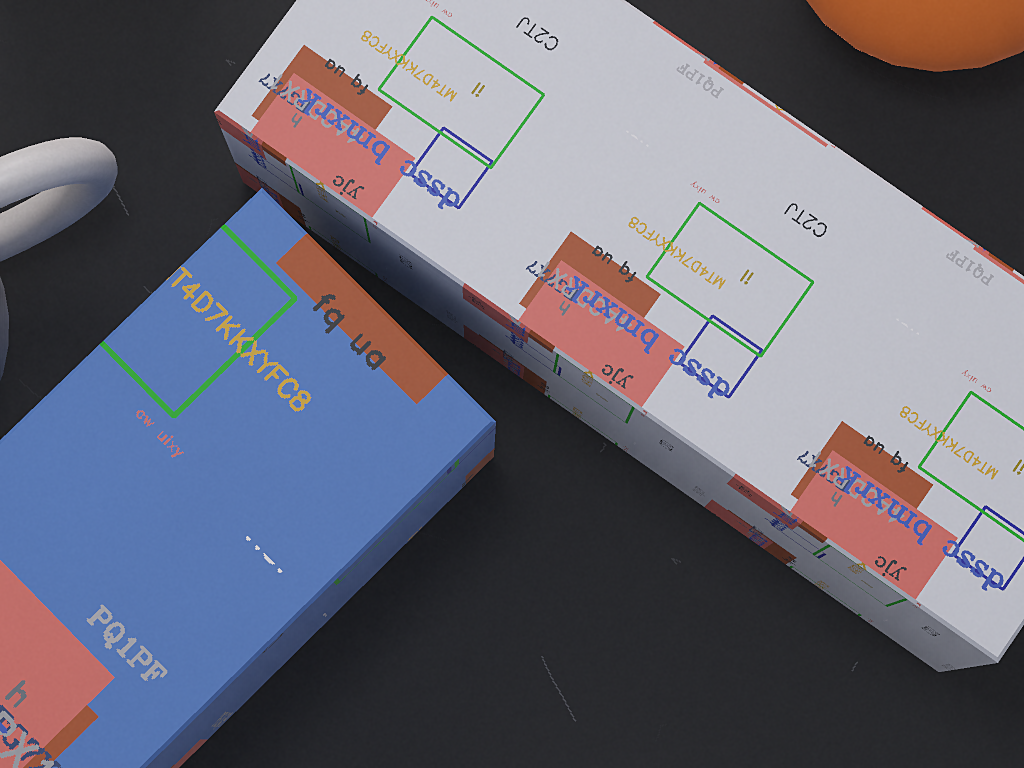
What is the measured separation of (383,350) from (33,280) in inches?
4.47

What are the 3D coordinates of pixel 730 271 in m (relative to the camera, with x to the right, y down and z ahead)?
(0.045, -0.023, 0.576)

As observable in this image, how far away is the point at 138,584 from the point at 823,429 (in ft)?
0.47

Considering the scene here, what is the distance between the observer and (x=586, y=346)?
0.57 meters

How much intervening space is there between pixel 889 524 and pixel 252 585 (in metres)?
0.13

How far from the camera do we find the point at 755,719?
639 mm

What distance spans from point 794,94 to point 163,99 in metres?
0.15

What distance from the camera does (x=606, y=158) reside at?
57.9cm

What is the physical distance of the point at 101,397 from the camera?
1.884 feet

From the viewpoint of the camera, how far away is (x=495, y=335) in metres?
0.61

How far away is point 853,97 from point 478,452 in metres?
0.13

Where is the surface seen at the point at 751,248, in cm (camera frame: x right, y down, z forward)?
(5.0, -2.8, 57.7)

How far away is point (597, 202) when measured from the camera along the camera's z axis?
0.58 metres

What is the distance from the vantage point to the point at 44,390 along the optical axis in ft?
2.12

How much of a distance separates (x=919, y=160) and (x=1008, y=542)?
12.1 centimetres

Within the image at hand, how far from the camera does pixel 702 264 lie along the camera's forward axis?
576mm

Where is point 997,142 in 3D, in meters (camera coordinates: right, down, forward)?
(0.114, -0.057, 0.657)

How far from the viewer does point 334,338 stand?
0.58 m
